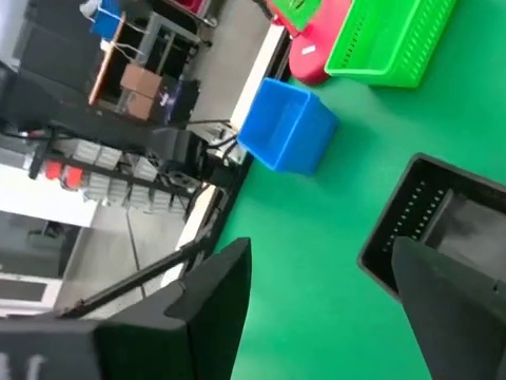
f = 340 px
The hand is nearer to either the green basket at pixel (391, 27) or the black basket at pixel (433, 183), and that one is the black basket.
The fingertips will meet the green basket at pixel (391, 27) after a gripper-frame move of 12.0 cm to the right, 10.0 cm up and 38.8 cm forward.
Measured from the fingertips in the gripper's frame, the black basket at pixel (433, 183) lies 11.7 cm to the right, 4.3 cm down and 19.1 cm forward.
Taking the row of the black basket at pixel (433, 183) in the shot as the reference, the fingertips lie below it.
